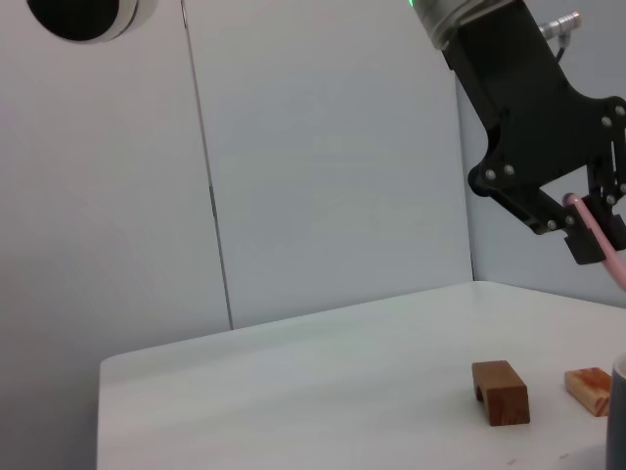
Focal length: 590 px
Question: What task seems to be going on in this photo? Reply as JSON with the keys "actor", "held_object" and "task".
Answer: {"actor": "robot arm", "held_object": "pink stick-like object", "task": "moving the held object above or near a grey object at the edge of the view"}

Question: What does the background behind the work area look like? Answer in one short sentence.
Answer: It is made of plain, pale grey panels with a dark seam between them.

Question: The orange-brown block seen at (587,389) is less than 0.72 meters from camera, true? (Y/N)
Answer: Y.

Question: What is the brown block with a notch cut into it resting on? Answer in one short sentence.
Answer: It is resting on the white table.

Question: ok so point (554,162) and the darker block seen at (502,392), which one is further away from the camera in this shot
Reply in plain English.
Answer: As for point (554,162) and the darker block seen at (502,392), the farther away is the darker block seen at (502,392).

